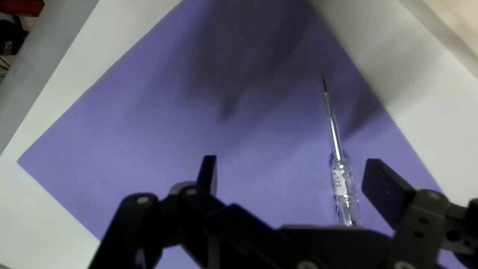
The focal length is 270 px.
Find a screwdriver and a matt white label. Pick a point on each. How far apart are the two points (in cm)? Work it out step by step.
Screwdriver: at (349, 219), depth ~ 21.9 cm
Matt white label: at (339, 179), depth ~ 20.7 cm
Offset across the image ~ 3.5 cm
Depth offset = 21.9 - 20.7 = 1.2 cm
Straight-line distance = sqrt(offset across the image**2 + depth offset**2) = sqrt(3.5**2 + 1.2**2) = 3.7 cm
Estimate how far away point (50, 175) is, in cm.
23.3
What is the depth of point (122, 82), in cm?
20.3
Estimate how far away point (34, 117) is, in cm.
21.9
